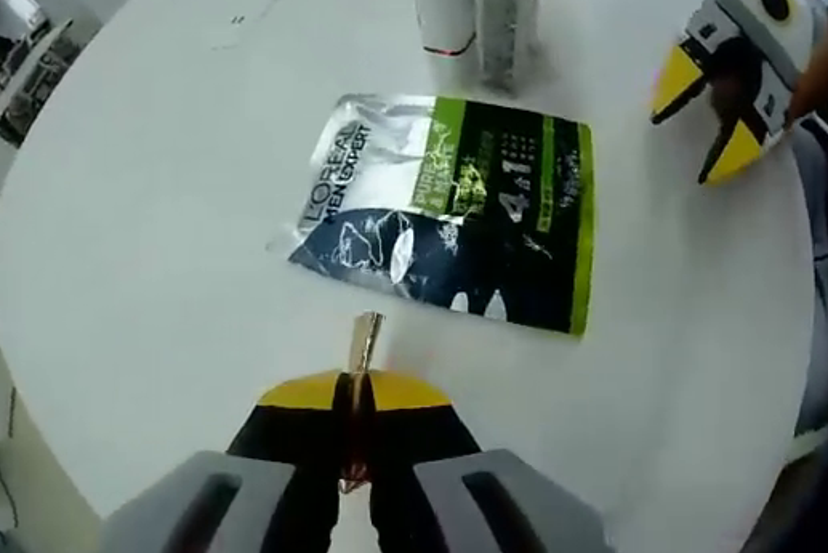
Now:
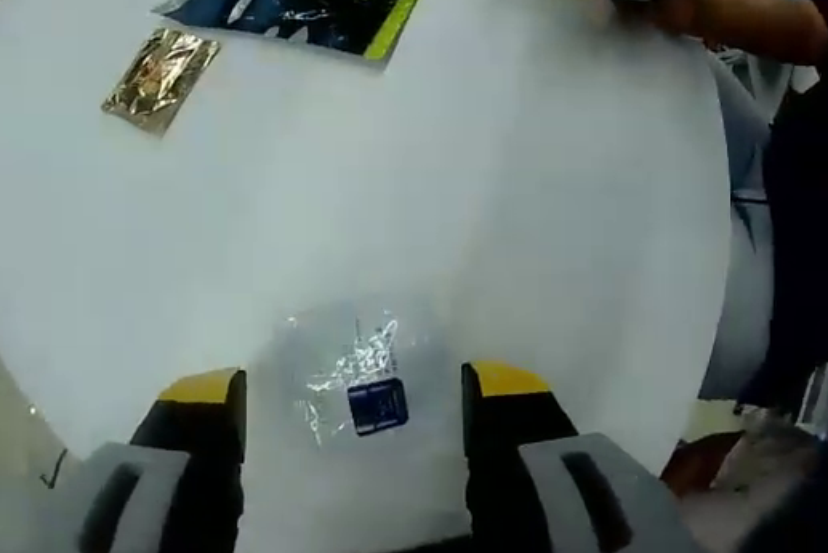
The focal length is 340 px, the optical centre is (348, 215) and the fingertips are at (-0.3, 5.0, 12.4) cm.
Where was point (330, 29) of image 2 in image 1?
[527, 296]
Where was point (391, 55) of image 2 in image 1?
[587, 315]
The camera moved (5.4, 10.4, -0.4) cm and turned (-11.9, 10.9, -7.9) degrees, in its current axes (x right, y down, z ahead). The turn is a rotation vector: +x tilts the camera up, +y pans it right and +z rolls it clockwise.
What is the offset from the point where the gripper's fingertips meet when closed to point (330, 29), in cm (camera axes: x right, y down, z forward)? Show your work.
Match in image 1: (527, 296)
Lens distortion: too large to triangulate
Depth ≈ 14.8 cm
Right of the camera ≈ -0.8 cm
Down from the camera ≈ -9.1 cm
From the fingertips = (right, down, depth) - fingertips = (-0.8, -9.1, 14.8) - (-0.3, 5.0, 12.4) = (-0.5, -14.1, 2.4) cm
Is that point where the fingertips would close? no
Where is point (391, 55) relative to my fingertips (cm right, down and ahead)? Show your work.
Match in image 1: (587, 315)
Lens distortion: too large to triangulate
Depth ≈ 14.4 cm
Right of the camera ≈ 2.0 cm
Down from the camera ≈ -7.4 cm
From the fingertips = (right, down, depth) - fingertips = (2.0, -7.4, 14.4) - (-0.3, 5.0, 12.4) = (2.3, -12.4, 2.0) cm
Is that point where the fingertips would close? no
